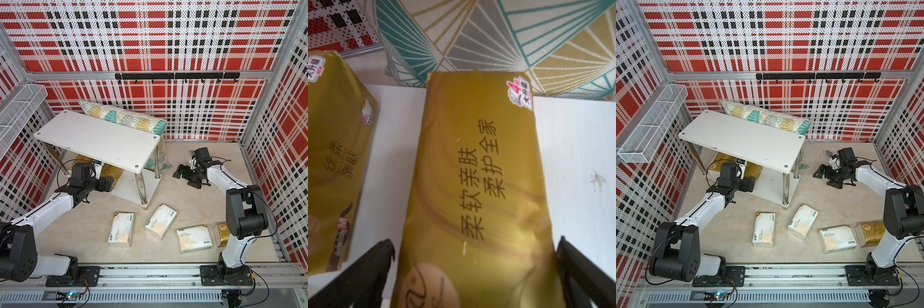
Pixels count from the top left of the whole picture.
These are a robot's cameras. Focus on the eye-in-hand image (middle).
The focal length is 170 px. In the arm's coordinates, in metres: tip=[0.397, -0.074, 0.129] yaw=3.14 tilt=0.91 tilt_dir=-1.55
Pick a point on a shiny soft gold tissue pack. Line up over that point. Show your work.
Shiny soft gold tissue pack: at (475, 165)
Spot straight below the gripper: (471, 250)
Offset right in the picture ≈ 0.003 m
Offset up in the picture ≈ 0.037 m
Picture right, in the arm's axes = (cos(yaw), sin(yaw)) = (cos(3.14), sin(3.14)) = (-1.000, 0.002)
Picture up, in the arm's axes = (-sin(yaw), cos(yaw)) = (-0.002, -1.000)
Move = offset right × picture right + offset up × picture up = 0.003 × (-1.000, 0.002) + 0.037 × (-0.002, -1.000) = (-0.003, -0.037) m
Goal = tip + move = (0.397, -0.074) + (-0.003, -0.037) = (0.394, -0.111) m
Length of the move = √((-0.003)² + (-0.037)²) = 0.037 m
Lined up to begin with (within 0.02 m)? 0.037 ≥ 0.02, so no
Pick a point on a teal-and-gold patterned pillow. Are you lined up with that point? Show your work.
Teal-and-gold patterned pillow: at (542, 40)
Spot straight below the gripper: (471, 250)
Offset right in the picture ≈ 0.056 m
Offset up in the picture ≈ 0.133 m
Picture right, in the arm's axes = (cos(yaw), sin(yaw)) = (cos(3.14), sin(3.14)) = (-1.000, 0.002)
Picture up, in the arm's axes = (-sin(yaw), cos(yaw)) = (-0.002, -1.000)
Move = offset right × picture right + offset up × picture up = 0.056 × (-1.000, 0.002) + 0.133 × (-0.002, -1.000) = (-0.056, -0.133) m
Goal = tip + move = (0.397, -0.074) + (-0.056, -0.133) = (0.341, -0.207) m
Length of the move = √((-0.056)² + (-0.133)²) = 0.144 m
Lined up (within 0.02 m)? 0.144 ≥ 0.02, so no
